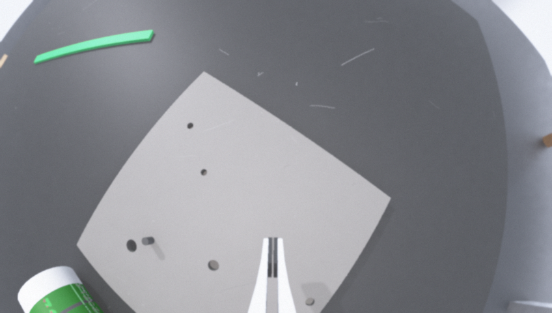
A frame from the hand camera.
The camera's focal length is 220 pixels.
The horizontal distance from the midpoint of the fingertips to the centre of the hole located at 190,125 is 9.1 cm.
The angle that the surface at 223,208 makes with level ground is 0°.
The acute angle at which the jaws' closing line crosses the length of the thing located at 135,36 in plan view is 4°.
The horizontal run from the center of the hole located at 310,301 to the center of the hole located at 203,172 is 10.6 cm.
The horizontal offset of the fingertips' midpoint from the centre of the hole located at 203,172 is 5.9 cm.
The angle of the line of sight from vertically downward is 16°.
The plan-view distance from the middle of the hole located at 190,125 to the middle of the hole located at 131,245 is 9.2 cm.
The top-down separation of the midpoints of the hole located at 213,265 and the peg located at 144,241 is 4.4 cm.
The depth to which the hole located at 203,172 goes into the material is 0.7 cm.
